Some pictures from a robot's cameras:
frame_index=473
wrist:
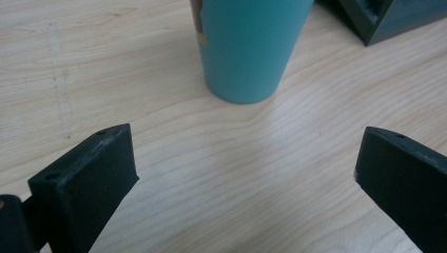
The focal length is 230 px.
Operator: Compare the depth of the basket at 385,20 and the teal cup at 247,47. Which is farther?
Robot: The basket.
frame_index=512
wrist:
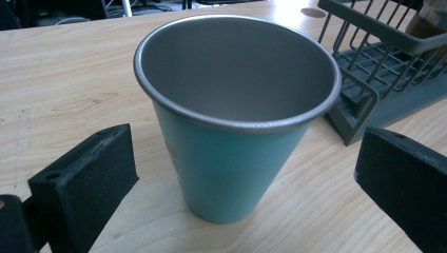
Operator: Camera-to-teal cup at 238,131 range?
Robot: 6.9 cm.
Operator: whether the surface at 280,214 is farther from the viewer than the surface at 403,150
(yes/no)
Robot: Yes.
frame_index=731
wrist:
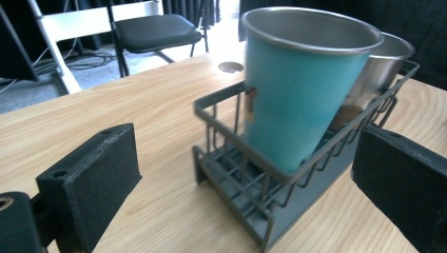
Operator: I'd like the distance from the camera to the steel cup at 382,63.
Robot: 18.9 cm.
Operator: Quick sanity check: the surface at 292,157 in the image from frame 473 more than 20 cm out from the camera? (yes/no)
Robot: No.
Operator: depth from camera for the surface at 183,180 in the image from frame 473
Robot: 13.8 cm.
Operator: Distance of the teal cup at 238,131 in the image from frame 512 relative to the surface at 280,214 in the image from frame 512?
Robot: 12.2 cm.
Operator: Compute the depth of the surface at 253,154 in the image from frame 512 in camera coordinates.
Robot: 8.4 cm.
